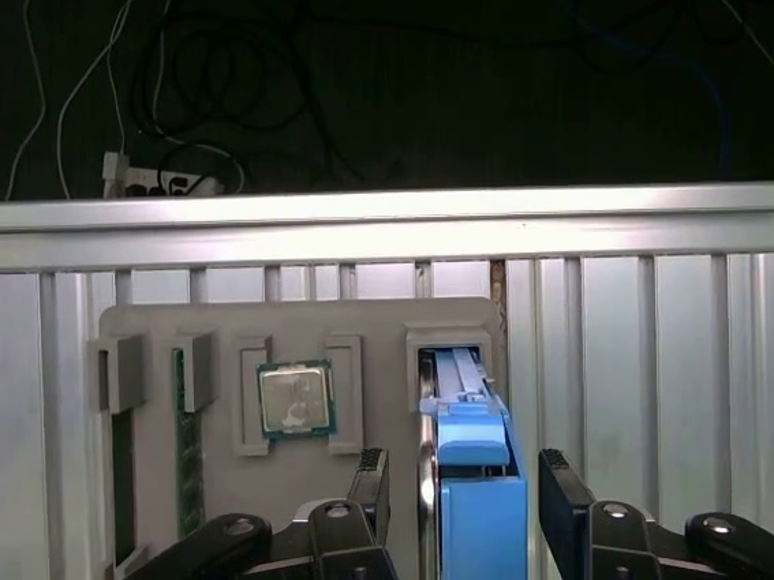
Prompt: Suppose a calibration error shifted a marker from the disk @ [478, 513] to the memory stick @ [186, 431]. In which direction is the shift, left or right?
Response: left

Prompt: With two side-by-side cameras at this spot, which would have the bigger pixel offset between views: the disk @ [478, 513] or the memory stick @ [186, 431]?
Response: the disk

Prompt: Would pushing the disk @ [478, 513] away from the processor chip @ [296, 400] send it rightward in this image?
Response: yes

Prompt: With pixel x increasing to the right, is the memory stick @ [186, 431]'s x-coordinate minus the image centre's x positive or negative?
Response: negative

